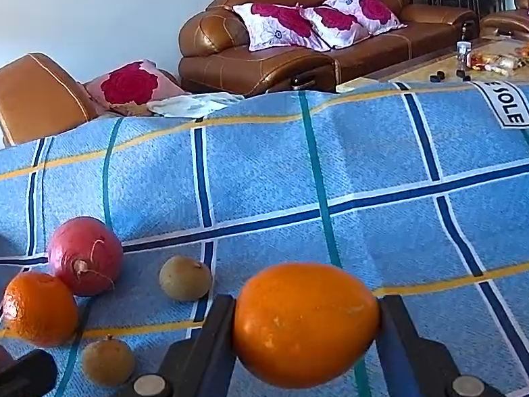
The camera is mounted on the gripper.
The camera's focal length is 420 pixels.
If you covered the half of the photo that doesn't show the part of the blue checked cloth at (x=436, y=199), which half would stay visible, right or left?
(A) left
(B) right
B

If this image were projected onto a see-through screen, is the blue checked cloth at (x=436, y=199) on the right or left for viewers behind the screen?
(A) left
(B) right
A

